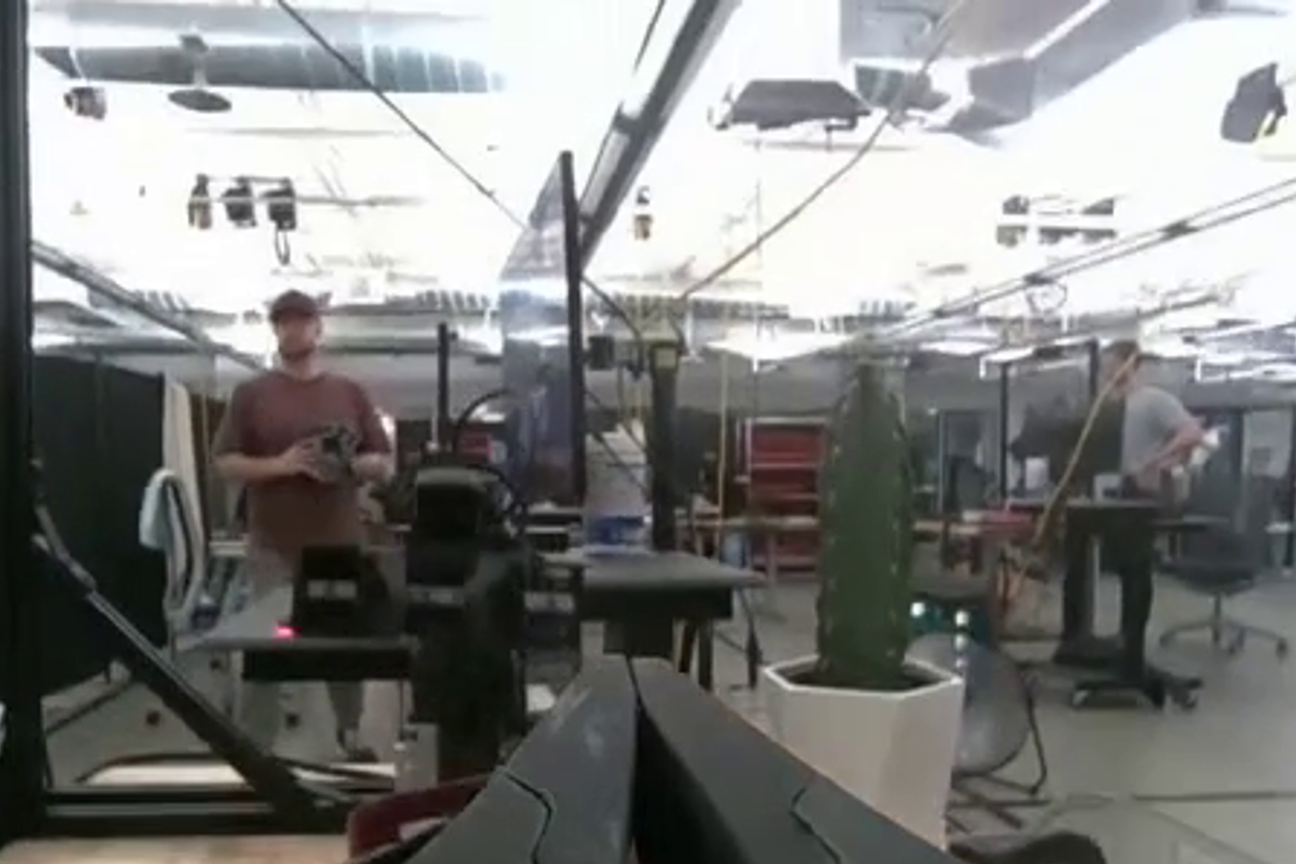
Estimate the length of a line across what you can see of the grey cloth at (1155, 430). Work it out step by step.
Physical span ~ 34.8 cm
Edge pixels: (1155, 387), (1155, 459)
Span in the image = 459 - 387 = 72 px
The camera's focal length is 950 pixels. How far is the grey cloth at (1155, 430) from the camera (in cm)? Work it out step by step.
Depth = focal length * physical span / span in the image = 950 * 34.8 / 72 = 459.2 cm
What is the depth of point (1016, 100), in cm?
401.6
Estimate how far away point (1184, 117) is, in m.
4.041
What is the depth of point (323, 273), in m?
4.493
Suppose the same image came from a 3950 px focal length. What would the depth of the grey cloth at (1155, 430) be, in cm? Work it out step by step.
Depth = focal length * physical span / span in the image = 3950 * 34.8 / 72 = 1909.2 cm
